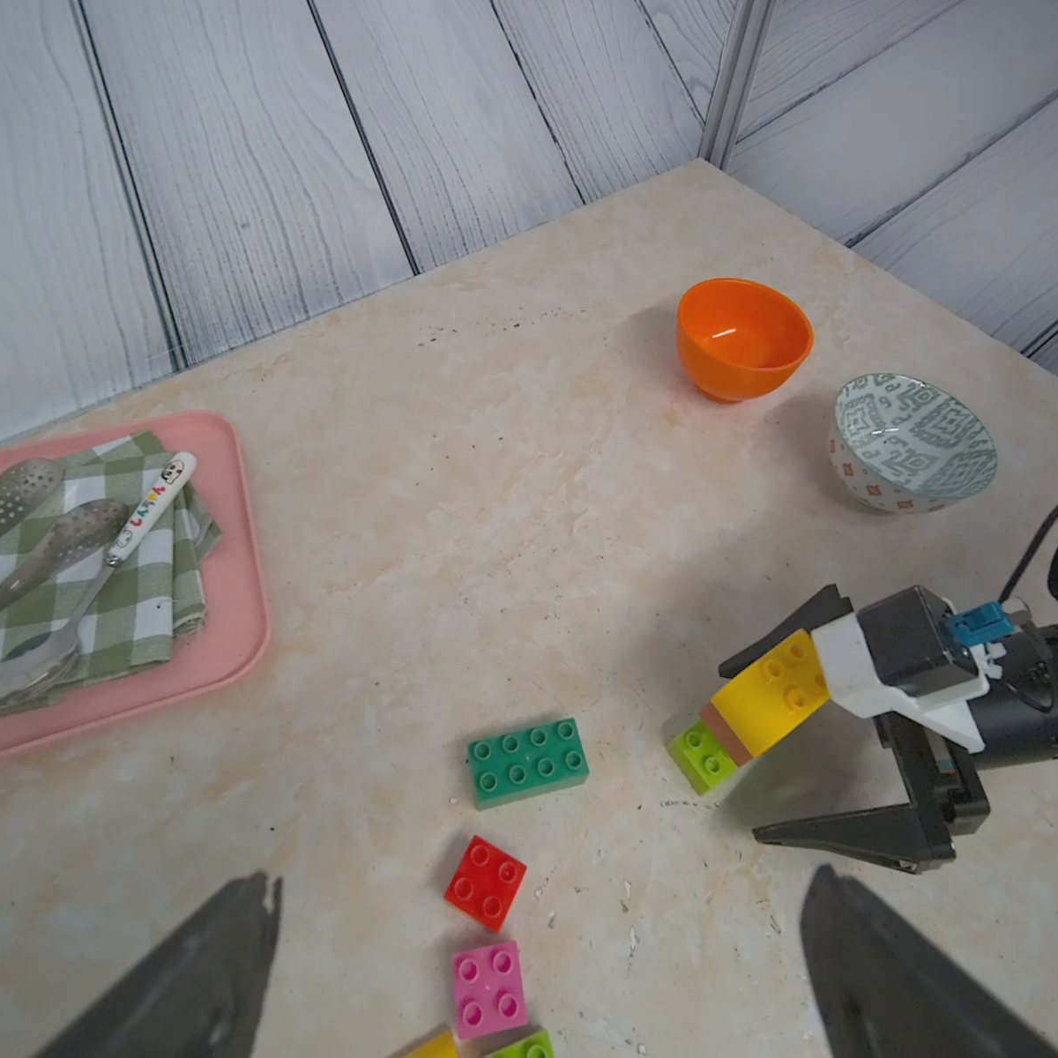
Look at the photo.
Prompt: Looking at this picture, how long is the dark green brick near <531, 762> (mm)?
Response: 63 millimeters

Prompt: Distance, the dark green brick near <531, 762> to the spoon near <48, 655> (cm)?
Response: 27.3 centimeters

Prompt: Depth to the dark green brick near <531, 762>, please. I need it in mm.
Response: 327 millimeters

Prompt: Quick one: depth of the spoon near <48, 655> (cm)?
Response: 32.6 centimeters

